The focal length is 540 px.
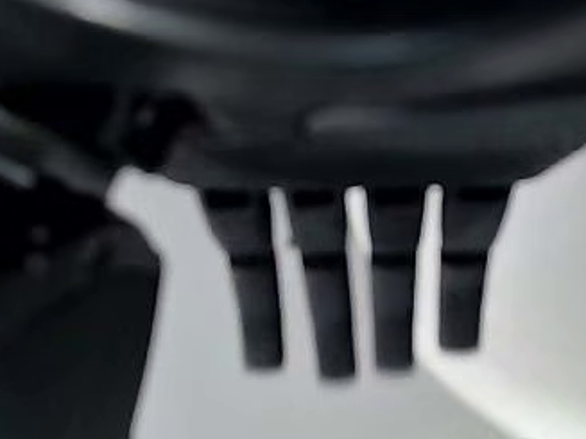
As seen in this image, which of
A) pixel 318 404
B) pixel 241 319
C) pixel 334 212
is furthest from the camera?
pixel 318 404

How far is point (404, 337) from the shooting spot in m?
0.18

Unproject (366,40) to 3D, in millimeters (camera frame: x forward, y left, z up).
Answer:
(52, -7, 16)

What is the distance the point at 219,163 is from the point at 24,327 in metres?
0.03

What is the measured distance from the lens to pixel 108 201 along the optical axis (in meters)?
0.07

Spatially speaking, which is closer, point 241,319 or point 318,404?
point 241,319

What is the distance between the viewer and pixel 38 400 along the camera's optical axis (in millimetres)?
73

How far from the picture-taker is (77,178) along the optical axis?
0.07m

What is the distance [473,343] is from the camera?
17.5cm

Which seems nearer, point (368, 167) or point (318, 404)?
point (368, 167)

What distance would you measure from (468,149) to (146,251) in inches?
1.79

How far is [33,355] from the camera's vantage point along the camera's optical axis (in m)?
0.07

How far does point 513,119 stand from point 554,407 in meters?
0.56

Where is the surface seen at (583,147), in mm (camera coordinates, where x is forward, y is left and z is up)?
(80, -44, 11)

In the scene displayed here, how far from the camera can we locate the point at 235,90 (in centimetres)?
5.9

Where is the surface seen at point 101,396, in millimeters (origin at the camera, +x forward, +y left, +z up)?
(80, 28, -26)

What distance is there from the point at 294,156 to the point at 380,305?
100 millimetres

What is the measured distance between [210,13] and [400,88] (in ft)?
0.06

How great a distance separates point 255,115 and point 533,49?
3.0 centimetres

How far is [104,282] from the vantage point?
0.221 ft

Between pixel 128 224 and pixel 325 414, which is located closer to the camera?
pixel 128 224

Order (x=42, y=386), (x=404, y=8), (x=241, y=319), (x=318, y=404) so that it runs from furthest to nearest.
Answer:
(x=318, y=404) > (x=241, y=319) > (x=42, y=386) > (x=404, y=8)

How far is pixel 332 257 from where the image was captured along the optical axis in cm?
15.9
